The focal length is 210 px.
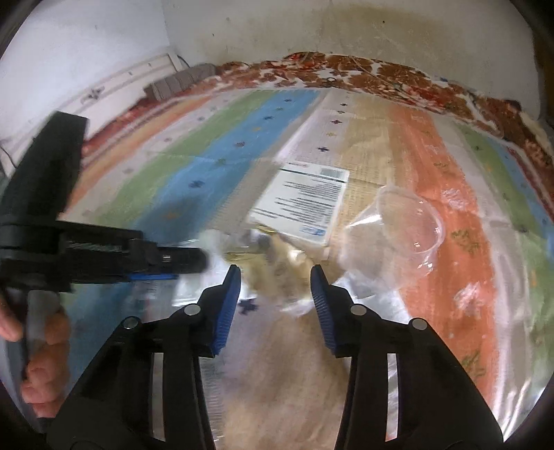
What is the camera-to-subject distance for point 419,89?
1.718 feet

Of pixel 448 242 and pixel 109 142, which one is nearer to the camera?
pixel 448 242

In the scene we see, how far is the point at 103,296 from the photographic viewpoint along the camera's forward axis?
0.507ft

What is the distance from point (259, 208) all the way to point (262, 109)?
0.357 m

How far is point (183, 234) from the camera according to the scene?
0.680 ft

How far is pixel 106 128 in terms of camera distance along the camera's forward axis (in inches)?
25.54

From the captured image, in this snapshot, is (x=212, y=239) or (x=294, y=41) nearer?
(x=212, y=239)

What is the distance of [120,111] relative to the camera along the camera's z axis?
77.3 cm

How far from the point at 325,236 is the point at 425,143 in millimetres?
306

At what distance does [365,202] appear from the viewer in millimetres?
209

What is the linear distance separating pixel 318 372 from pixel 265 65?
106.9cm

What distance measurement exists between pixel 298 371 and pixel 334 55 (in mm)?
1051

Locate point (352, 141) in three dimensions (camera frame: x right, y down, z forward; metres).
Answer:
(0.121, -0.121, 0.302)

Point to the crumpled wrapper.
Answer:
(277, 262)

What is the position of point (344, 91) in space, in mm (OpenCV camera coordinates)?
(201, -371, 514)

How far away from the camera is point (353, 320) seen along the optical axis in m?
0.071

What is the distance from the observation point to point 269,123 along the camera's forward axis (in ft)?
1.247

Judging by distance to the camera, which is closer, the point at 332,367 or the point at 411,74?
the point at 332,367
